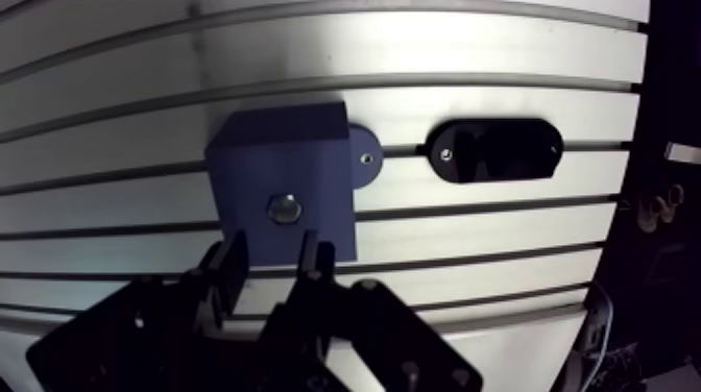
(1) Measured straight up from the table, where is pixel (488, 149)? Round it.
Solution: ~2 cm
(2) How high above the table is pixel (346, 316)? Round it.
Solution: ~16 cm
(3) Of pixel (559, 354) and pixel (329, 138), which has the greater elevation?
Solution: pixel (329, 138)
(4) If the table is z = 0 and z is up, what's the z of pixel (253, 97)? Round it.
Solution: ~0 cm
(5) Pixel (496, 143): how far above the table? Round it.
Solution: ~2 cm
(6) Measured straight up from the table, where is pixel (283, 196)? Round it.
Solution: ~7 cm
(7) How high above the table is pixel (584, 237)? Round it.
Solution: ~0 cm
